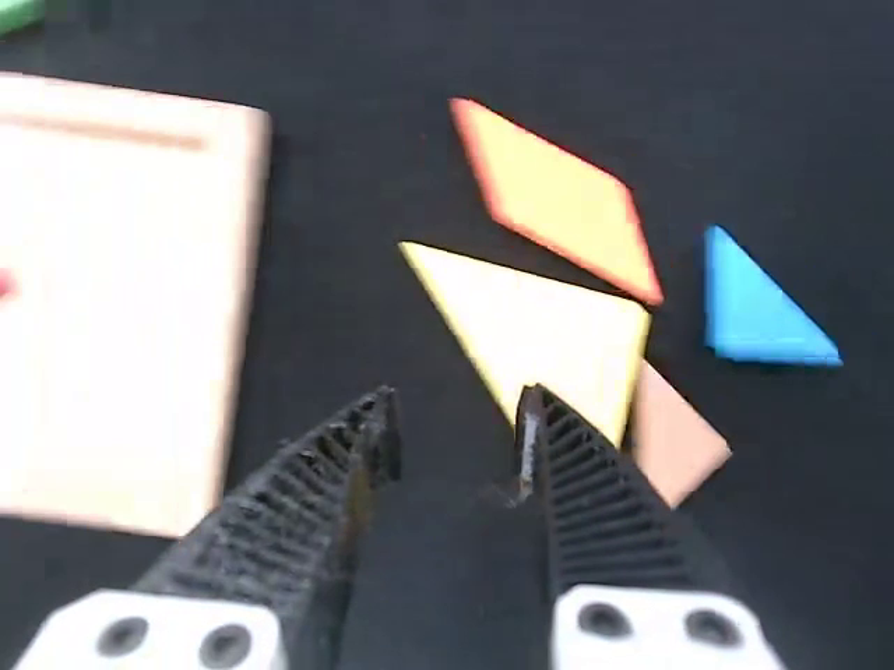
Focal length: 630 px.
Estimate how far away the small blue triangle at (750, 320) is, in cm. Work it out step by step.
Real size ≈ 2.6 cm
Endpoints: (717, 354), (781, 290)
Size in pixels = √((781 - 717)² + (354 - 290)²) = 91 px
Distance from the camera = focal length × real size / size in pixels = 630 × 2.6 / 91 = 18.0 cm
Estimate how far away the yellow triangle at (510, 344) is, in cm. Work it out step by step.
Real size ≈ 3.7 cm
Endpoints: (496, 399), (529, 274)
Size in pixels = √((529 - 496)² + (399 - 274)²) = 129 px
Distance from the camera = focal length × real size / size in pixels = 630 × 3.7 / 129 = 18.1 cm
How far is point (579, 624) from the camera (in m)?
0.07
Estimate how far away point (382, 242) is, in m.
0.18
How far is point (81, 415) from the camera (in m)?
0.18
